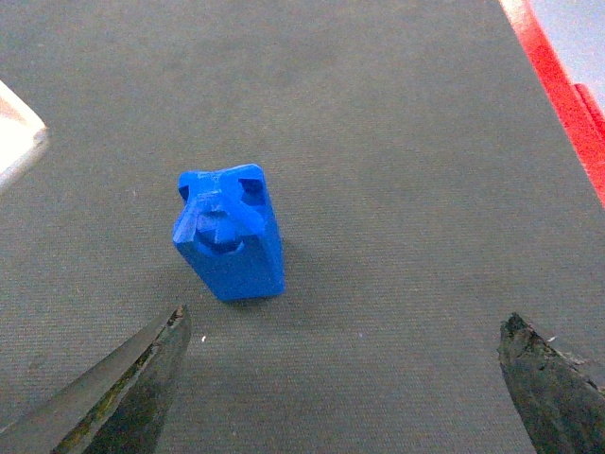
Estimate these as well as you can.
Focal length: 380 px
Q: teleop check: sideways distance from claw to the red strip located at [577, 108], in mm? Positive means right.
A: +222
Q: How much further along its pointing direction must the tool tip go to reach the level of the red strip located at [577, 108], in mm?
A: 270
